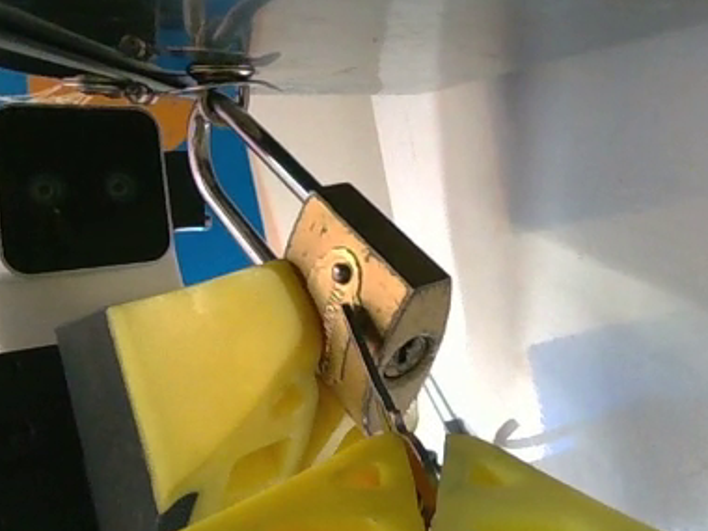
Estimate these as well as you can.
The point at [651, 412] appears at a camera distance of 7.2in.
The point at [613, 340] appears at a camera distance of 7.8in.
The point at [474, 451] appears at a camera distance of 3.4in.
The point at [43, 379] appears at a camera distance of 6.5in.
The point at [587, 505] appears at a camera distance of 2.9in.
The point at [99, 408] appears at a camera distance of 5.3in.
